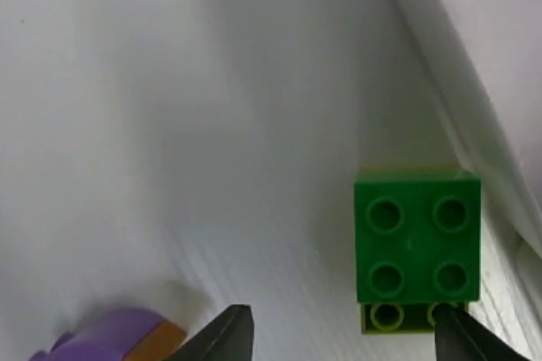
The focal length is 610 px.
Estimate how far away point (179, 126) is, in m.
0.185
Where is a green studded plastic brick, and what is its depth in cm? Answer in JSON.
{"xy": [415, 217], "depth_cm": 15.0}
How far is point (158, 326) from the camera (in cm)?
18.7
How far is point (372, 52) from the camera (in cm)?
17.8
